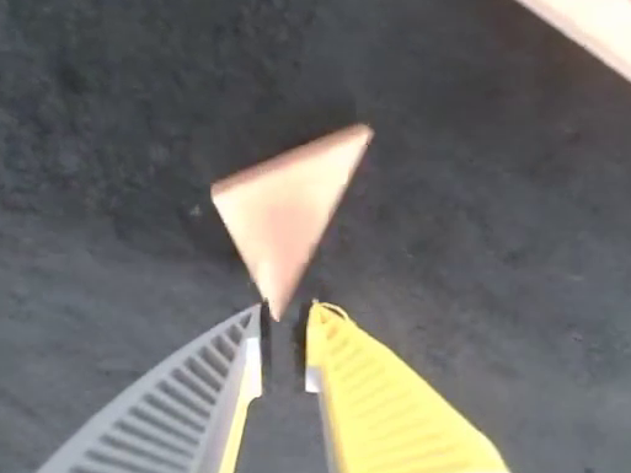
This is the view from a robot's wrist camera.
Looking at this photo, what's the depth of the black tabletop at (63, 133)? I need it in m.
roughly 0.105 m

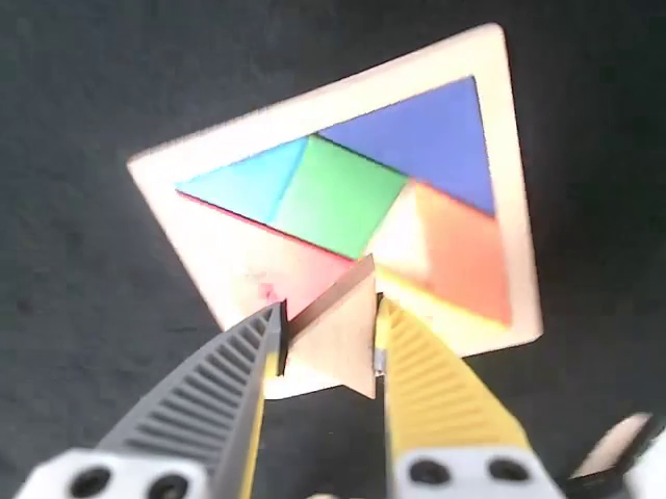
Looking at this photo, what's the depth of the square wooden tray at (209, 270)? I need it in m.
roughly 0.170 m

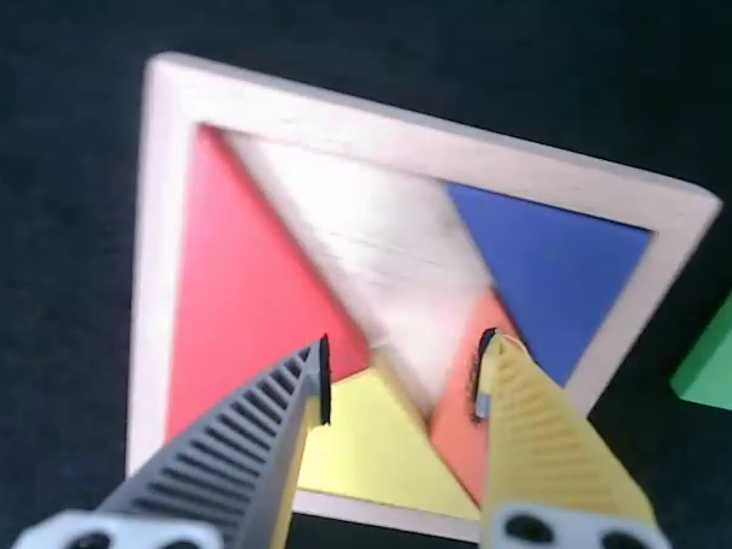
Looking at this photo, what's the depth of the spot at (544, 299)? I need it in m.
roughly 0.128 m

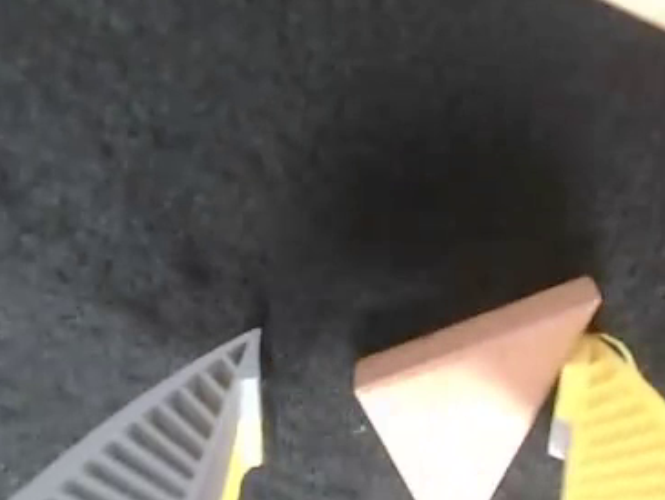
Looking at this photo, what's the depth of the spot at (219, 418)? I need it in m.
roughly 0.107 m

